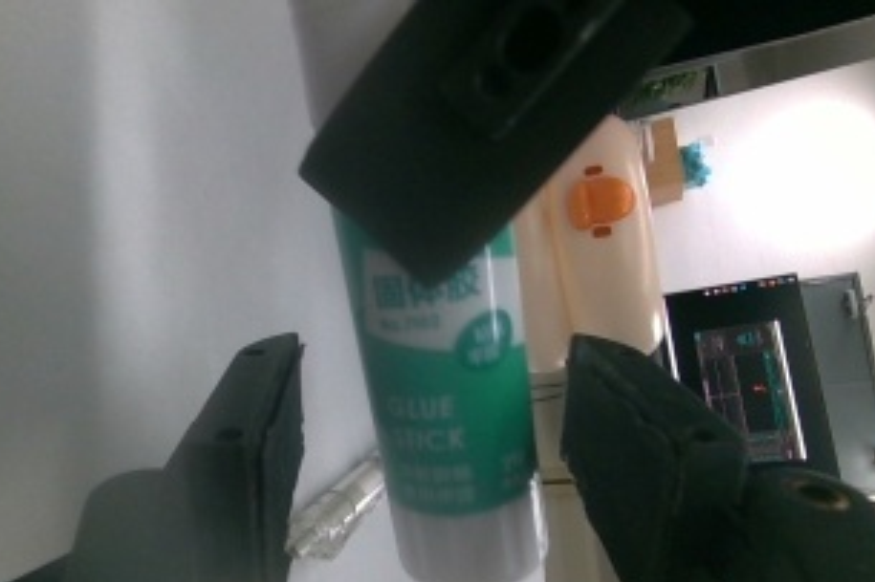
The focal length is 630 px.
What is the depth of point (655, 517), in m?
0.070
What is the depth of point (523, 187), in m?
0.068
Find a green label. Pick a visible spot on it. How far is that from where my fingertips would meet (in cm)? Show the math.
Where the fingertips would meet: at (427, 379), depth: about 11.2 cm
Green label: at (440, 334), depth: about 8.1 cm
Forward = object depth - fingertip depth = 8.1 - 11.2 = -3.1 cm
Right of the fingertips: about -0.1 cm
Down from the fingertips: about -0.8 cm
Total distance = sqrt(forward^2 + right^2 + down^2) = sqrt((-3.1)^2 + (-0.1)^2 + (-0.8)^2) = 3.2 cm
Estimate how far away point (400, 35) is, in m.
0.063
